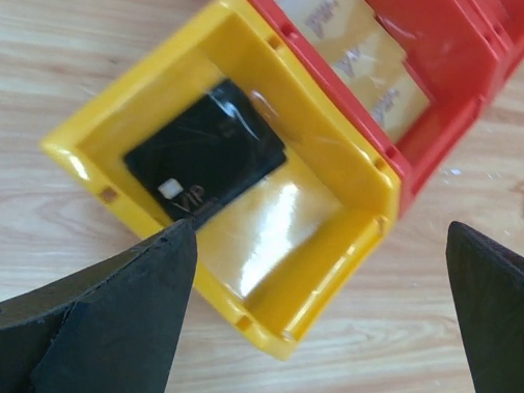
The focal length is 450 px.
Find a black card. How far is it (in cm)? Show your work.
Position in the image: (203, 156)
Endpoints: (153, 197), (259, 116)
Apparent size = sqrt((259 - 153)^2 + (197 - 116)^2) = 133 px
Physical size ≈ 8.5 cm
Depth = focal length * physical size / apparent size = 450 * 8.5 / 133 = 28.8 cm
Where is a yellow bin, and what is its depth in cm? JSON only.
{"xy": [141, 67], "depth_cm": 20.6}
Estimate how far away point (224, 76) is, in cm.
29.5
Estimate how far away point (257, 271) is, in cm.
30.3
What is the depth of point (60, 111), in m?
0.259
